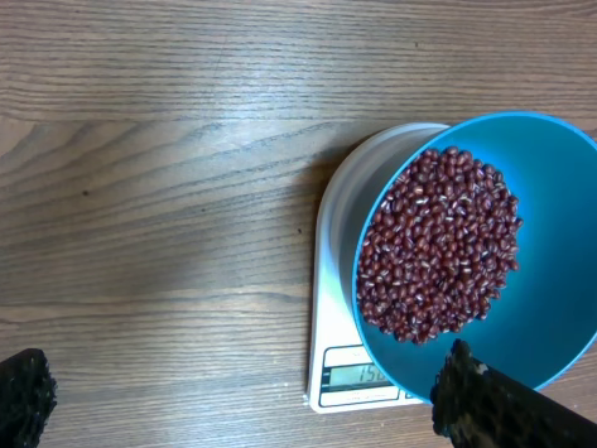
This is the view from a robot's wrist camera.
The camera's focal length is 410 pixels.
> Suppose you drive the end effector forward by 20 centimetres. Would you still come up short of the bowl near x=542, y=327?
no
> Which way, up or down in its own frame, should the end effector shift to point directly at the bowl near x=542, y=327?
down
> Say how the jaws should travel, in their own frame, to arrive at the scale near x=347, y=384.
right by 2.9 inches; down by 7.0 inches; forward by 6.4 inches
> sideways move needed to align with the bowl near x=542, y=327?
right by 7.4 inches
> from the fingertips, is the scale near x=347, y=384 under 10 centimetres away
no
